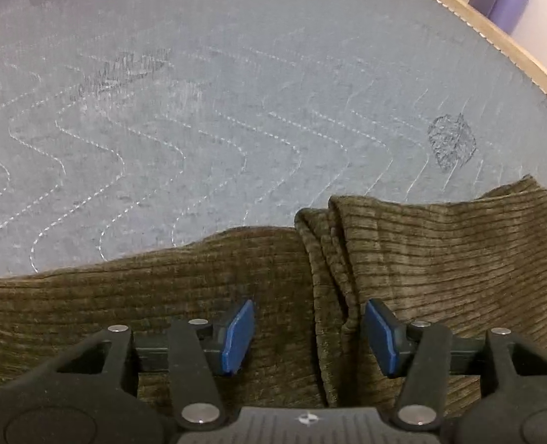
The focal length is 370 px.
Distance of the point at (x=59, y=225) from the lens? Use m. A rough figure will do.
about 0.24 m
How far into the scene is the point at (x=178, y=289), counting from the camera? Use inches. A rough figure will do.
about 7 in
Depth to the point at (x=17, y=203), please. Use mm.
about 244 mm
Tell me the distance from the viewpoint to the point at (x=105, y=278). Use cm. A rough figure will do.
about 18 cm
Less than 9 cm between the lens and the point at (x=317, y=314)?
no
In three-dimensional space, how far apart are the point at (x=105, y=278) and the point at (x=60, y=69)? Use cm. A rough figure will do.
about 32 cm
